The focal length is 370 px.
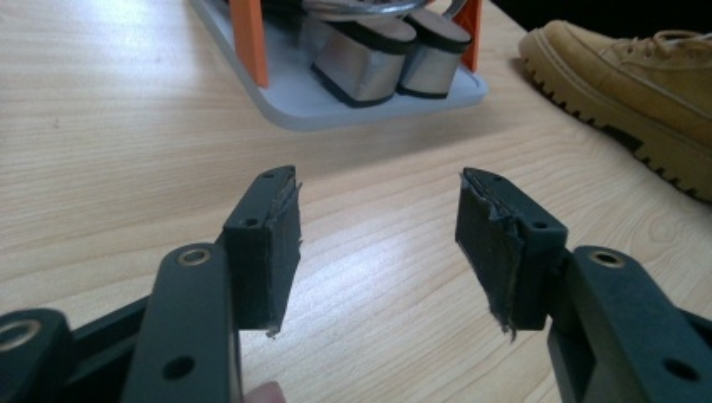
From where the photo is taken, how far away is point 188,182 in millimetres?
186

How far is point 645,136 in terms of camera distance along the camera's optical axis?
0.39 meters

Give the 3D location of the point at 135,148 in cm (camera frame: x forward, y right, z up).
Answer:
(18.6, -11.3, 2.7)

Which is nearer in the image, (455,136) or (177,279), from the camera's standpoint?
(177,279)

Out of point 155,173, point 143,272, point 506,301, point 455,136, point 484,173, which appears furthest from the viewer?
point 455,136

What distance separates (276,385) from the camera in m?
0.14

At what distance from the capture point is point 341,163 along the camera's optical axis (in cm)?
23.6

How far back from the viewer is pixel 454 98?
1.068ft

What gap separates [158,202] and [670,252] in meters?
0.40

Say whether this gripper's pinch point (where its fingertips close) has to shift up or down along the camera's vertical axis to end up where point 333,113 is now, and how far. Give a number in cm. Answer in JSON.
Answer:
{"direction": "up", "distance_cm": 6.1}

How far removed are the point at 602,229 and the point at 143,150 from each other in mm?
339

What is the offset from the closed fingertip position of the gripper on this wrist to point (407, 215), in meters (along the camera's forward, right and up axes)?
(0.116, 0.022, -0.007)

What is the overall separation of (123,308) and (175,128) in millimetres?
157

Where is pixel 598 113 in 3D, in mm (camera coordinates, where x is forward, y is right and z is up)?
(407, 274, 99)

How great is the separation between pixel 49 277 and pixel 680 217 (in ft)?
1.66

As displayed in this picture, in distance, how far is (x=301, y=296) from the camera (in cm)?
17.0

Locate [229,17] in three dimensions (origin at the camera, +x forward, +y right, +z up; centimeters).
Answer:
(27.0, -9.4, 13.7)

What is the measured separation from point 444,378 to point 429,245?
75 mm

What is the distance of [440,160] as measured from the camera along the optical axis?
0.28 meters

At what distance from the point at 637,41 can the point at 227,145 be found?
422 mm

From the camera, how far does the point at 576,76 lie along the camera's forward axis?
0.41 meters

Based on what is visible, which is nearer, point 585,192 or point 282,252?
point 282,252

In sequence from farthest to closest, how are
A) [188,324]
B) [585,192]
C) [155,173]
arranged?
[585,192] → [155,173] → [188,324]

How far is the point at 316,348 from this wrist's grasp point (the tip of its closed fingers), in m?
0.08

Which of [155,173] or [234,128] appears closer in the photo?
[155,173]

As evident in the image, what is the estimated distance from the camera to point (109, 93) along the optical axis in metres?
0.20

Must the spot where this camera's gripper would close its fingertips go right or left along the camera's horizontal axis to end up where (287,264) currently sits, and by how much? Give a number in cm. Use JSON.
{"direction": "left", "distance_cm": 2.8}
